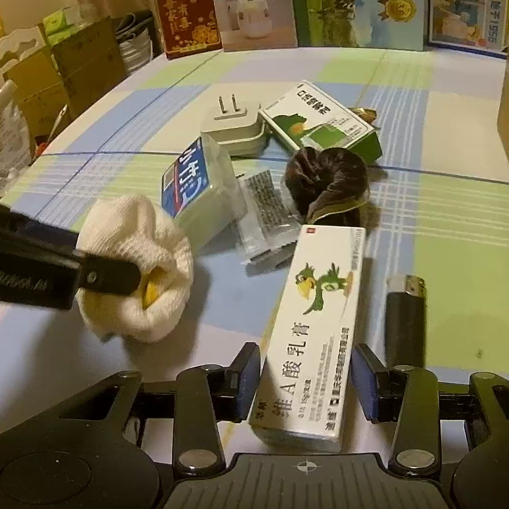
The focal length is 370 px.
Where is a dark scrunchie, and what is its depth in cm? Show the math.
Position in the image: (330, 178)
Edges: (286, 184), (367, 188)
Size in the image = sqrt((367 - 286)^2 + (188 - 184)^2) = 81 px
Real size ≈ 5.4 cm
Distance from the camera = focal length * real size / size in the image = 370 * 5.4 / 81 = 24.7 cm
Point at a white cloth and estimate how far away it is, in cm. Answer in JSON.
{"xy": [126, 227], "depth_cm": 16.9}
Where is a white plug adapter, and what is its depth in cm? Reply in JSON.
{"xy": [233, 124], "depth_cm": 31.4}
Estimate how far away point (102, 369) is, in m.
0.193
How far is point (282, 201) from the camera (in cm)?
25.2
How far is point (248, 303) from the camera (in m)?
0.219
